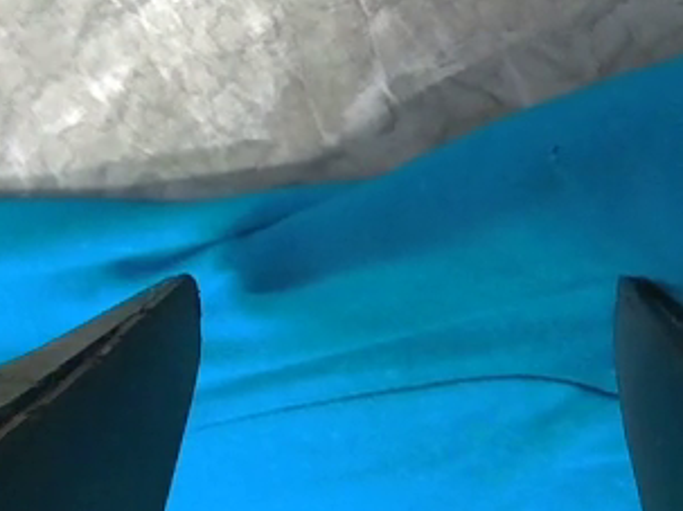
### Range to the surface at (x=630, y=217)? Measure in metres. Reply in plain English.
Looks like 0.129m.

### depth of the surface at (x=404, y=318)
Measure in metres. Reply in plain English.
0.159m, roughly.

### For the surface at (x=64, y=237) and the surface at (x=605, y=235), how much farther from the camera is the first? Measure in metres. Reply in plain English.
0.045m farther.

### camera to the surface at (x=472, y=250) distance pls
Measure in metres. Reply in plain English.
Approximately 0.143m.

### how far away is the surface at (x=127, y=37) from the camera in this shot
Measure in metres. Reply in plain English.
Roughly 0.152m.

### Please report the distance between the lens and the surface at (x=463, y=341). Measure in metres. Reply in plain English.
0.160m from the camera.

